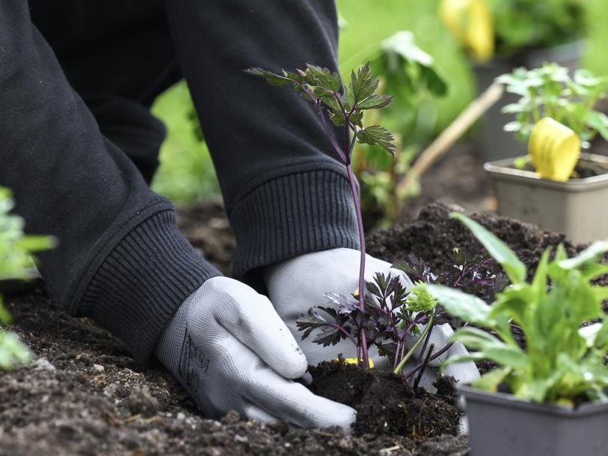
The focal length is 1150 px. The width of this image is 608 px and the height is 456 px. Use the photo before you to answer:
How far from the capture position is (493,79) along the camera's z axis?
3.29 meters

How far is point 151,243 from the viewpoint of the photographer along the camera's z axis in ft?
5.12

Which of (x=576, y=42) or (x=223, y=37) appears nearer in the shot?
(x=223, y=37)

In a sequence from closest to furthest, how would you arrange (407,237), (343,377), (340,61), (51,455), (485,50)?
(51,455), (343,377), (407,237), (340,61), (485,50)

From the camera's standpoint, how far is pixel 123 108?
224 cm

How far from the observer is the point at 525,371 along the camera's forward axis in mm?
1144

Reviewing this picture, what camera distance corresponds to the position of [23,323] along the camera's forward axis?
173 centimetres

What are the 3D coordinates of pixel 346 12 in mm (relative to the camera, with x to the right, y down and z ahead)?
(177, -905, 4785)

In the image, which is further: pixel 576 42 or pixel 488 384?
pixel 576 42

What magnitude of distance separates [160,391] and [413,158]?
77.6 inches

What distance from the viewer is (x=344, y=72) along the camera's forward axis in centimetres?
231

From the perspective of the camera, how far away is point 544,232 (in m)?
1.88

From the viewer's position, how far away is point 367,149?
2105 millimetres

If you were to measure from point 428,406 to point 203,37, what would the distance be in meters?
0.66

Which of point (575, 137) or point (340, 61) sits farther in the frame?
point (340, 61)

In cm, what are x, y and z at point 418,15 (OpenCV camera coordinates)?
(49, -91, 487)

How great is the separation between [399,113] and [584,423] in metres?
1.33

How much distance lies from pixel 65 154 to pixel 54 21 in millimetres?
823

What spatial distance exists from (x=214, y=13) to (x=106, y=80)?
616 mm

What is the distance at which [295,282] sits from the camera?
160 centimetres

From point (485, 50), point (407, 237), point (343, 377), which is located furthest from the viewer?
point (485, 50)

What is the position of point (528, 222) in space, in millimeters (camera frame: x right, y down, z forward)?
(407, -11, 2071)

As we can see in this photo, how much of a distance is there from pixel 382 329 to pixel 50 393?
16.1 inches
